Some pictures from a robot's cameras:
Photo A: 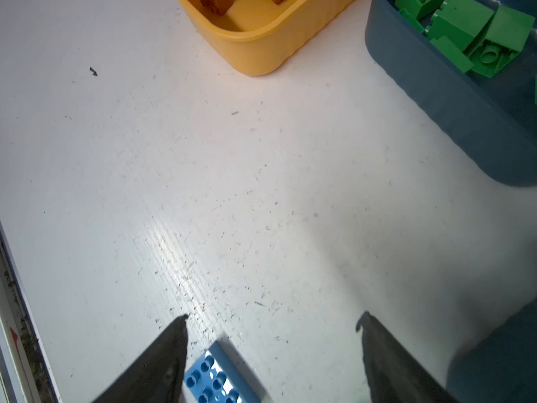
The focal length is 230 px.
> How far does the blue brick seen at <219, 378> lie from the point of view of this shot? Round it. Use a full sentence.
The blue brick seen at <219, 378> lies at roughly 7 inches from the camera.
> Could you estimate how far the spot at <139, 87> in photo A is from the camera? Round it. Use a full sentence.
The spot at <139, 87> in photo A has a depth from the camera of 11 inches.
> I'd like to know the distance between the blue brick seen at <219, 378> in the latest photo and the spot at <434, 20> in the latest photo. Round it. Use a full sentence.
The Euclidean distance from the blue brick seen at <219, 378> in the latest photo to the spot at <434, 20> in the latest photo measures 14 inches.
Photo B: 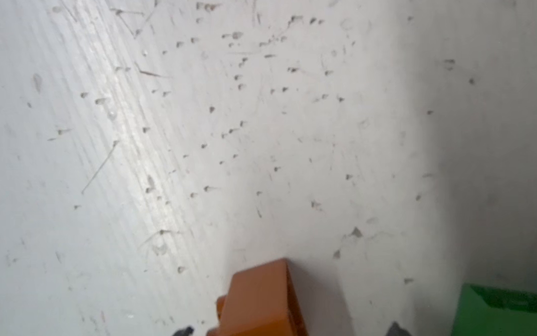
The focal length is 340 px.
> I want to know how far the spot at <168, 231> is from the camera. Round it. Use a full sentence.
The photo places the spot at <168, 231> at a depth of 5 inches.
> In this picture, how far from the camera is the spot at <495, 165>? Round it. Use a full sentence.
Relative to the camera, the spot at <495, 165> sits at a depth of 4 inches.
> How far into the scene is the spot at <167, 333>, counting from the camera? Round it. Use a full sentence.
Measured from the camera, the spot at <167, 333> is 5 inches away.
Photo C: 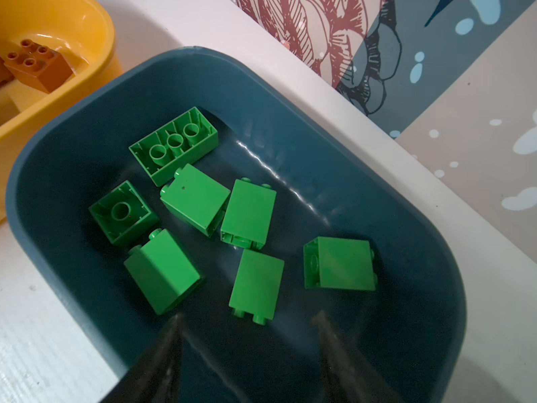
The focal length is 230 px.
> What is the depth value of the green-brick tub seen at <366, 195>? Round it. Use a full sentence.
The estimated depth of the green-brick tub seen at <366, 195> from the camera is 6 inches.
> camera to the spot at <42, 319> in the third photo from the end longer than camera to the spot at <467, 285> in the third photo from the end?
yes
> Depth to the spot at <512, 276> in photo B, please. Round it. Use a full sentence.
The distance between the lens and the spot at <512, 276> in photo B is 5 inches.
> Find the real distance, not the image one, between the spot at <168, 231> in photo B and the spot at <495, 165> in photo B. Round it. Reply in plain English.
Straight-line distance, the spot at <168, 231> in photo B to the spot at <495, 165> in photo B: 4 inches.
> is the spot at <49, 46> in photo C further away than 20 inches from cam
no
